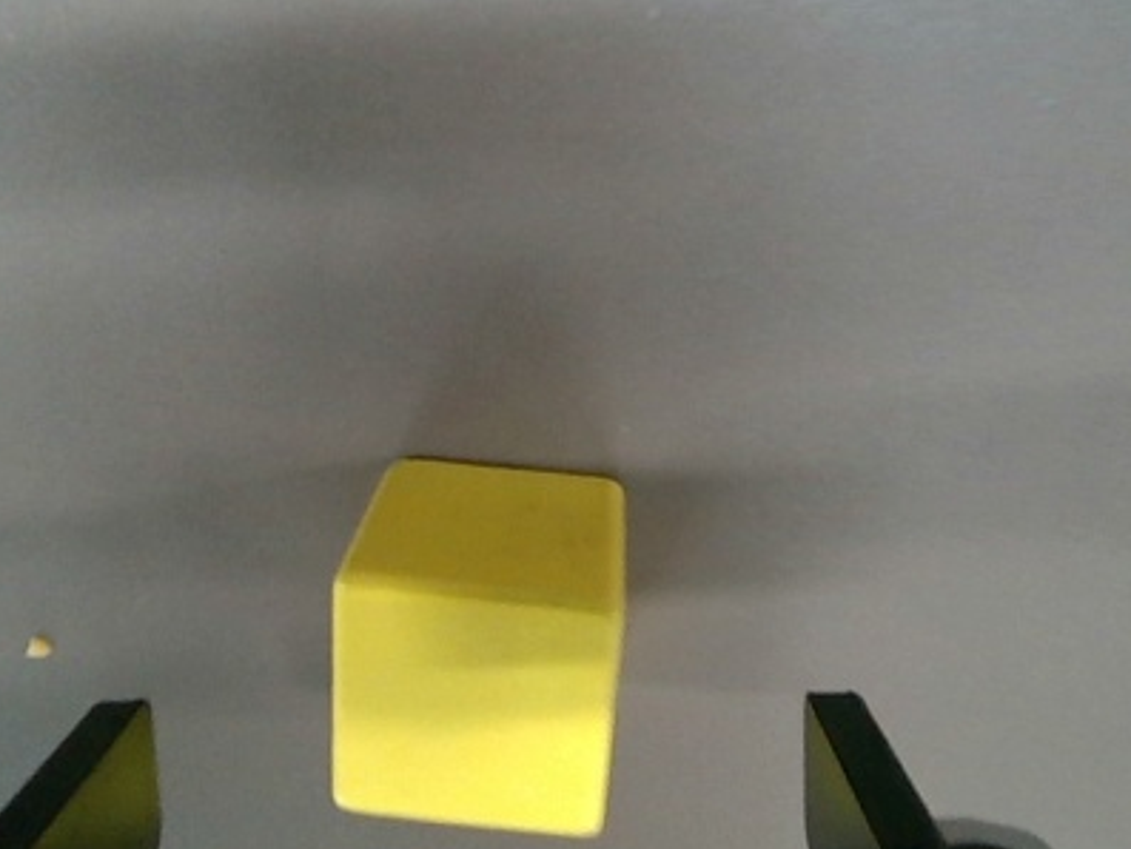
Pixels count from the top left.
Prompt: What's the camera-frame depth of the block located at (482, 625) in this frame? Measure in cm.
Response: 19.1 cm

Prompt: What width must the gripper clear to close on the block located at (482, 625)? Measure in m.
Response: 0.052 m

